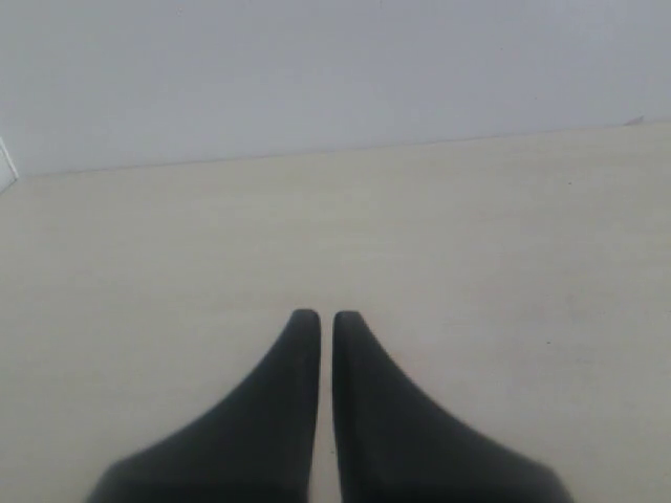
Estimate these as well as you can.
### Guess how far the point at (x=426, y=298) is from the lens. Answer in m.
0.410 metres

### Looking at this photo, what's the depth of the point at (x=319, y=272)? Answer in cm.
45.3 centimetres

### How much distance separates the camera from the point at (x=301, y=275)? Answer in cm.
45.2 centimetres

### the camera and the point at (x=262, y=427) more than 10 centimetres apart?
No

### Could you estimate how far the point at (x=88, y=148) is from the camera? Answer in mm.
666 millimetres

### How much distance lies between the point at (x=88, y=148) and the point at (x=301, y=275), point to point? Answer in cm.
38.4 centimetres

